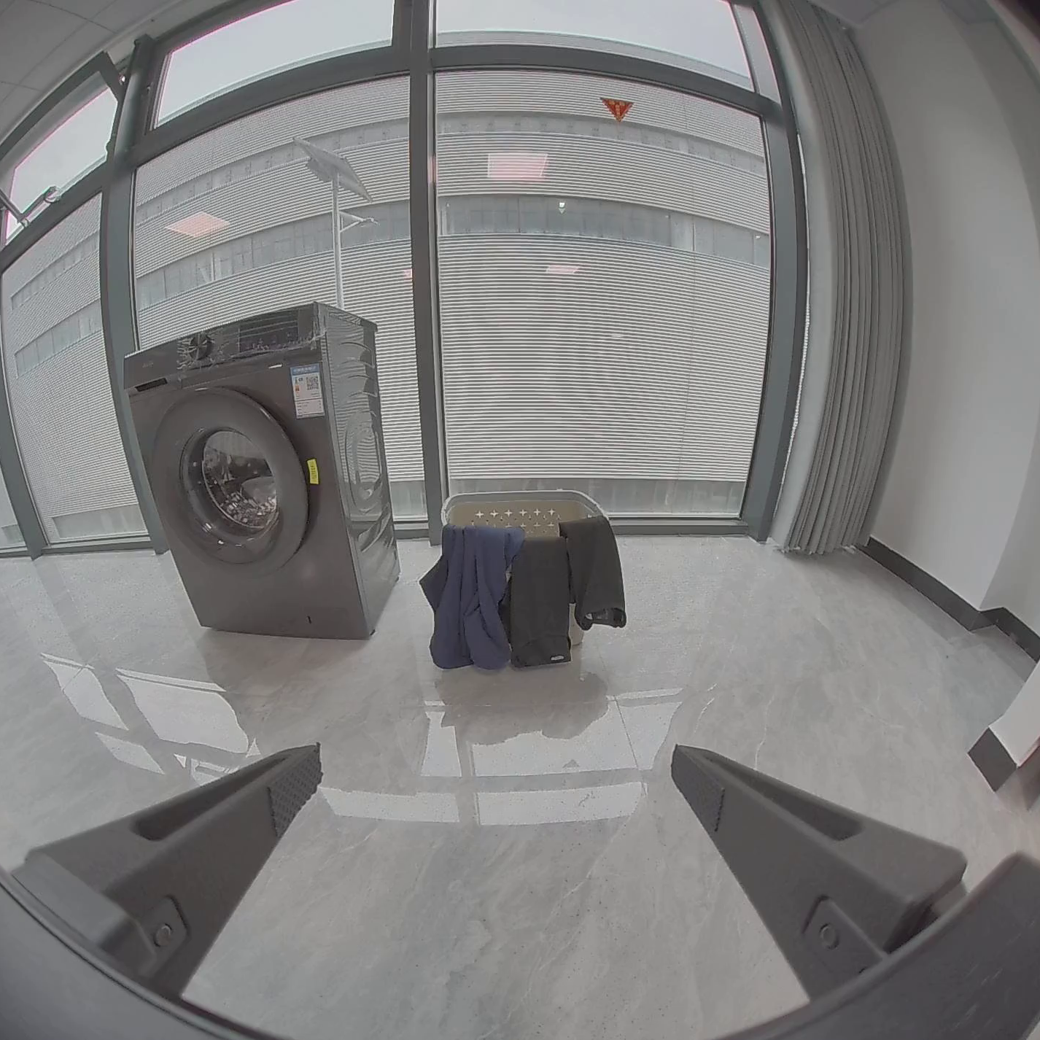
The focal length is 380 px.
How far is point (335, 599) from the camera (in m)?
0.937
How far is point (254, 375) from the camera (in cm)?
68.4
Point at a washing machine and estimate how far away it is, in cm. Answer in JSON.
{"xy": [260, 426], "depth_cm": 72.3}
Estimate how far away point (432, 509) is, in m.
1.492
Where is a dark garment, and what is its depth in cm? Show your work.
Location: (595, 566)
Edges: (585, 519), (603, 624)
Apparent size = √((603 - 585)² + (624 - 519)²) = 107 px
True size ≈ 23.1 cm
Distance = focal length · true size / apparent size = 380 · 23.1 / 107 = 82.0 cm
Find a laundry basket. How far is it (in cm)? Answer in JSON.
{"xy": [537, 511], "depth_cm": 103.6}
